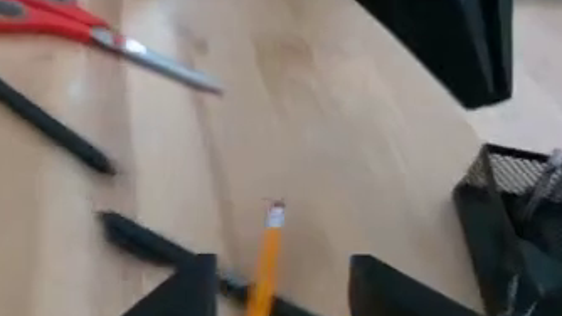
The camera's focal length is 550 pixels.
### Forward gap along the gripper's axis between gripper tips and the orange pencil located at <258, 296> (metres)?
0.113

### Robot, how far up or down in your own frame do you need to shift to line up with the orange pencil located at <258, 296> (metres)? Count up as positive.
-0.078

